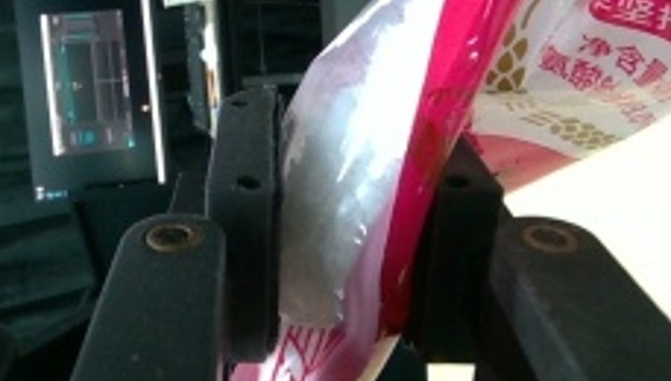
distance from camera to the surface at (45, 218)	217 cm.
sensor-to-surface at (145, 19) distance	173 cm.
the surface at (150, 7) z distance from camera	173 cm.
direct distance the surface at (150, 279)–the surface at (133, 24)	181 cm.
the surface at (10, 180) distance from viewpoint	213 cm.
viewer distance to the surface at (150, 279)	7 cm.
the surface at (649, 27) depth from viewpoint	12 cm.
